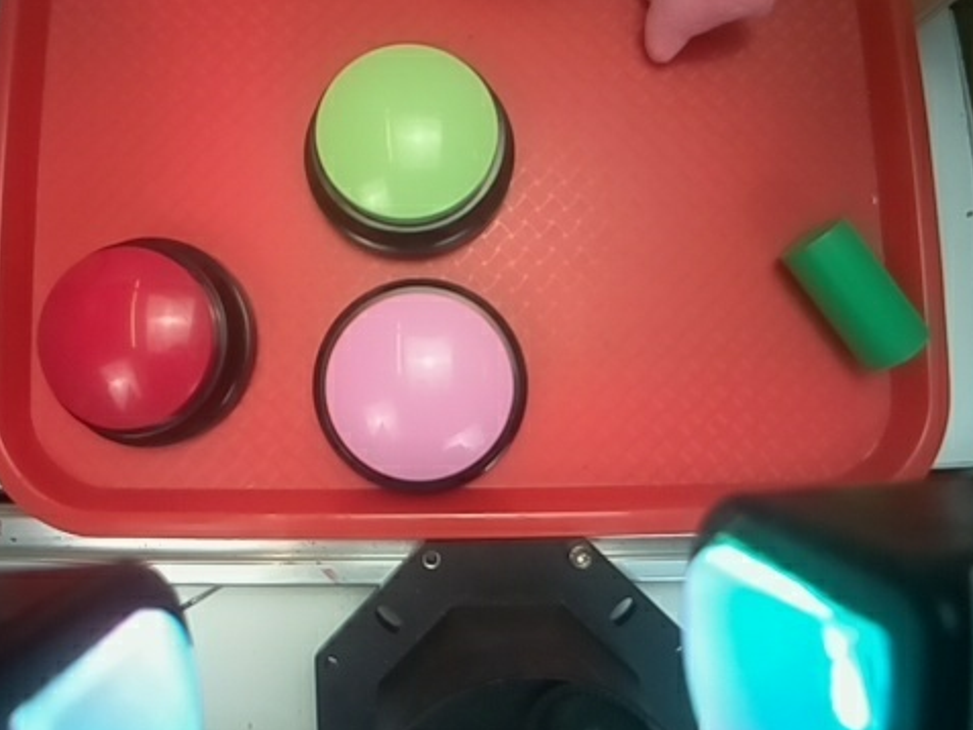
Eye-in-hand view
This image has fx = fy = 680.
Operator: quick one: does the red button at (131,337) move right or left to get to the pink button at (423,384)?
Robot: right
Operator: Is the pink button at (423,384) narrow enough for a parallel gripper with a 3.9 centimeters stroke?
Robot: no
